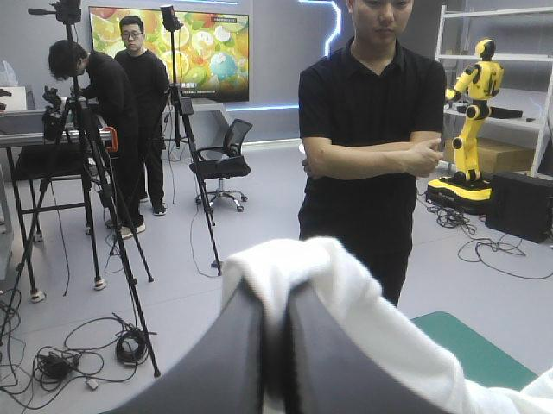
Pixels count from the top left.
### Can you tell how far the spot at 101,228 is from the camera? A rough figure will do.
about 3.43 meters

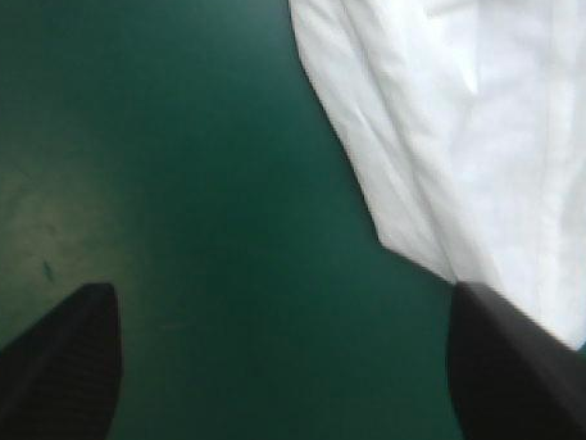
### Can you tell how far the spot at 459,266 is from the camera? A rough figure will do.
about 0.23 meters

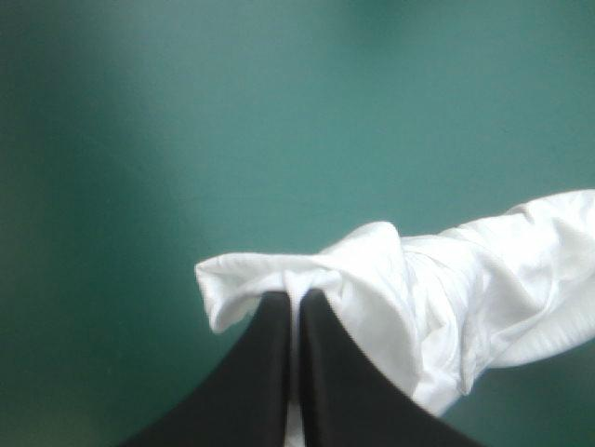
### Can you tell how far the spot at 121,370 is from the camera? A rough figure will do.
about 0.37 meters

